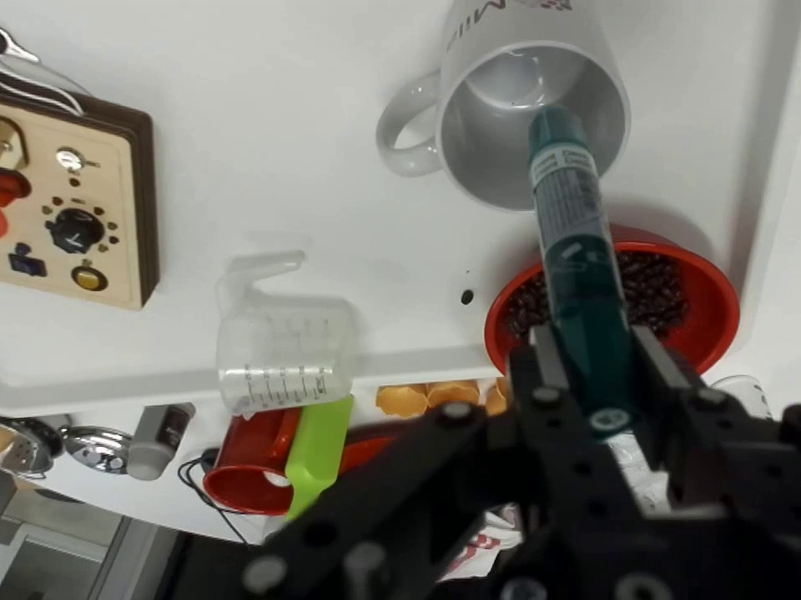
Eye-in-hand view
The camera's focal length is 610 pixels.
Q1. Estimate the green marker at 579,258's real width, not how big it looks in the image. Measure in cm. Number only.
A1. 2.0

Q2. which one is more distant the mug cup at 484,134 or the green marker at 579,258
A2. mug cup

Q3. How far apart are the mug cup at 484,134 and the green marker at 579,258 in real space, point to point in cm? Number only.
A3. 16.6

